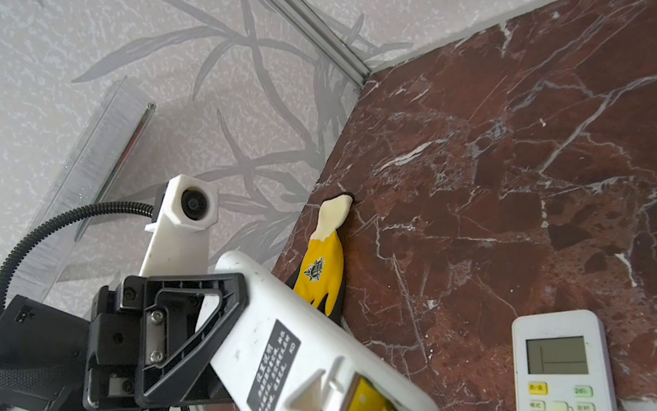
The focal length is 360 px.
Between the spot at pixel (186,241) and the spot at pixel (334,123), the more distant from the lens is the spot at pixel (334,123).
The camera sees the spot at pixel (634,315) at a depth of 10.6 in.
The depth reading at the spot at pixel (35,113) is 21.4 in.
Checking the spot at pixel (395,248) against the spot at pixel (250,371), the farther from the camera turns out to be the spot at pixel (395,248).
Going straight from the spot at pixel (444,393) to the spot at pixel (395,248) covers 7.1 in.
